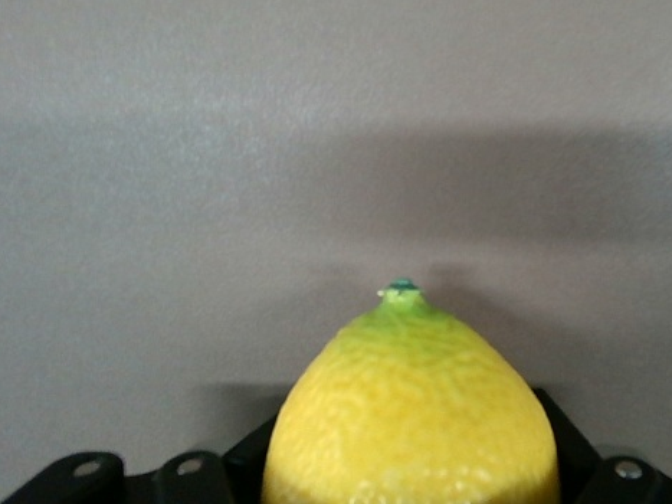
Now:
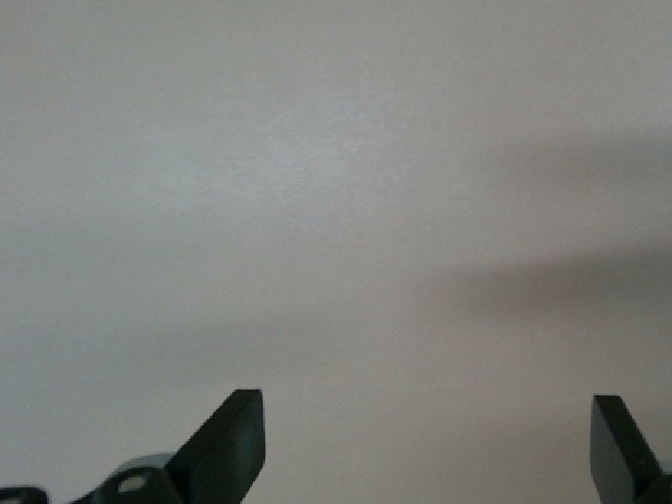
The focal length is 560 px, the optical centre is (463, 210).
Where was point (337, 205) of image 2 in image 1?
[16, 204]
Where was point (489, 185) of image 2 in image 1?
[408, 211]
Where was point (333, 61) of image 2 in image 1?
out of view
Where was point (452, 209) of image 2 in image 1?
[308, 257]
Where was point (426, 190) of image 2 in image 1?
[250, 202]
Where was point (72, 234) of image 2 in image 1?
out of view
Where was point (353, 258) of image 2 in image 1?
[44, 341]
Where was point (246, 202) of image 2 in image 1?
out of view
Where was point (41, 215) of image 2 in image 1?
out of view
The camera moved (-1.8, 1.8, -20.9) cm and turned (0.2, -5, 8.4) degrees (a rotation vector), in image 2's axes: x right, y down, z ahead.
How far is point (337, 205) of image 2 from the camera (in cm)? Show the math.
Same point in image 1: (16, 204)
Lens distortion: small
Without the rotation = (16, 204) rotated by (-0.2, 5, -8.4) degrees = (94, 264)
Disparity in x = 94 - 337 = -243 px
Pixels from centre = 94 - 463 = -369 px
Depth = (focal length * move right - pixels from centre * move ahead) / disparity = (560 * (-1.8) - (-369) * (-20.9)) / (-243) = (-1008 - 7712.1) / (-243) = -8720.1 / (-243) = 35.9 cm
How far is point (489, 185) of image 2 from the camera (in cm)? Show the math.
Same point in image 1: (408, 211)
Lens distortion: small
Without the rotation = (408, 211) rotated by (-0.2, 5, -8.4) degrees = (458, 217)
Disparity in y = 217 - 185 = 32 px
Pixels from centre = 217 - 210 = 7 px
Depth = (focal length * move down - pixels from centre * move ahead) / disparity = (560 * 1.8 - 7 * (-20.9)) / 32 = (1008 - (-146.3)) / 32 = 1154.3 / 32 = 36.1 cm
